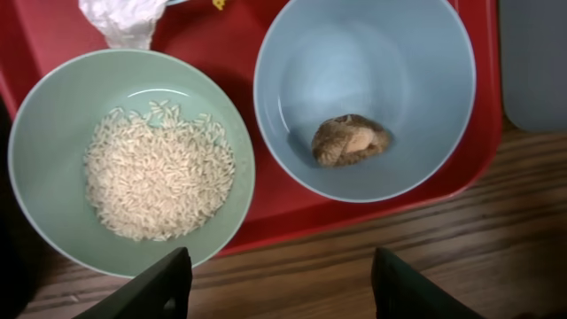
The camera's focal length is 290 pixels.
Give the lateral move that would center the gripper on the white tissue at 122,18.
Left 8.3 cm
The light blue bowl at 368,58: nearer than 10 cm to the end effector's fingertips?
No
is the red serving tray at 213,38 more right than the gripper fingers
No
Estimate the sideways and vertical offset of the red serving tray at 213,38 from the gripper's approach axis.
Left 4.4 cm, then up 6.2 cm
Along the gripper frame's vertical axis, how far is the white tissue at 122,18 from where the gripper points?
Up 7.4 cm
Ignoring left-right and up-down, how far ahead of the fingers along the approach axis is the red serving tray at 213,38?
12.6 cm
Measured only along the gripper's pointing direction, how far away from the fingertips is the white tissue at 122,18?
9.5 cm
